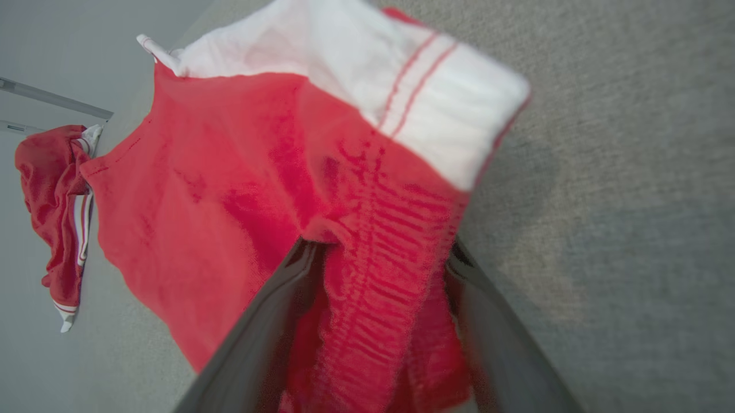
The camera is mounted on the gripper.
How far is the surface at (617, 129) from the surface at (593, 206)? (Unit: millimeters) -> 21 mm
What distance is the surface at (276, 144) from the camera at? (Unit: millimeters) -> 121 mm
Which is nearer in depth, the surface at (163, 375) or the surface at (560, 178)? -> the surface at (560, 178)
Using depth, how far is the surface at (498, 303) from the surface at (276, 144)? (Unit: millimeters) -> 101 mm
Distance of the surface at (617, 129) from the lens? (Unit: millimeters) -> 70 mm
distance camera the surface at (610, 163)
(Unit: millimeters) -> 71 mm
